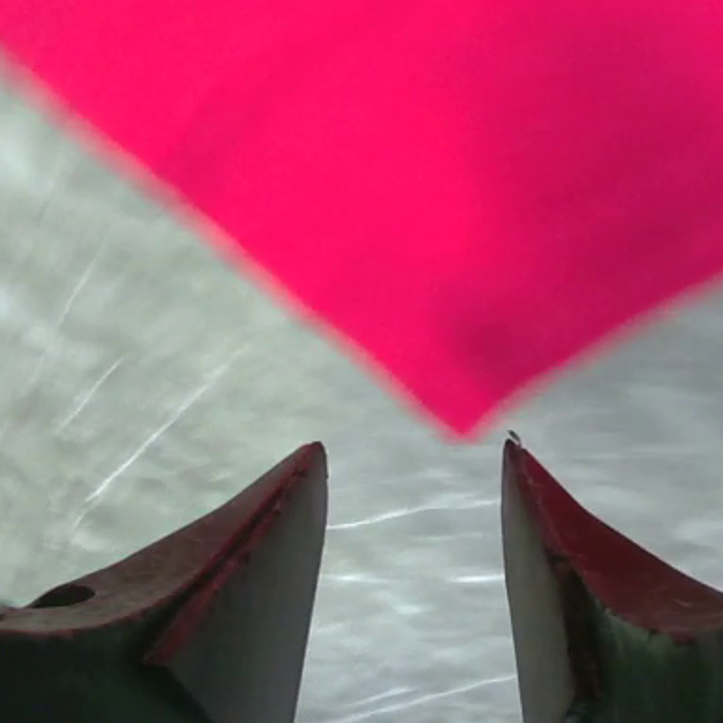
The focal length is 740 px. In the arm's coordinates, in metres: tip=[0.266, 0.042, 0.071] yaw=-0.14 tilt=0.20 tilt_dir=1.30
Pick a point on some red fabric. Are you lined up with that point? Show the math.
Red fabric: pixel (487, 139)
Where the gripper would land: (413, 297)
Offset right in the picture: about 0.018 m
Offset up in the picture: about 0.043 m
Picture right, in the arm's axes = (cos(yaw), sin(yaw)) = (cos(-0.14), sin(-0.14)) = (0.990, -0.140)
Picture up, in the arm's axes = (-sin(yaw), cos(yaw)) = (0.140, 0.990)
Move = offset right * picture right + offset up * picture up = 0.018 * (0.990, -0.140) + 0.043 * (0.140, 0.990) = (0.024, 0.040) m
Target = tip + move = (0.266, 0.042) + (0.024, 0.040) = (0.290, 0.082) m
Distance to move = sqrt(0.024^2 + 0.040^2) = 0.047 m
Lined up (within 0.02 m)? 0.047 >= 0.02, so no
